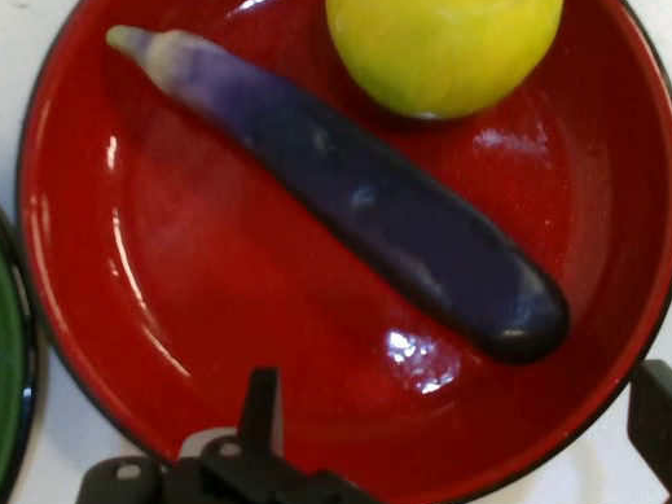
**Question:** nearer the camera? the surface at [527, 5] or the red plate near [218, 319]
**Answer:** surface at [527, 5]

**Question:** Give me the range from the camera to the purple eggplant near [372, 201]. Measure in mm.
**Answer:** 285

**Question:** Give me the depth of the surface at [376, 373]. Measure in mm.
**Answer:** 309

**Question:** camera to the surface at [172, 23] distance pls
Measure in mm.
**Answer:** 320

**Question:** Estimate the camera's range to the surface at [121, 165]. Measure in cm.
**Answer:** 31.8

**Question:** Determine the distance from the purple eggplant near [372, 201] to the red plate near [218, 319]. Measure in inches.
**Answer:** 3.1

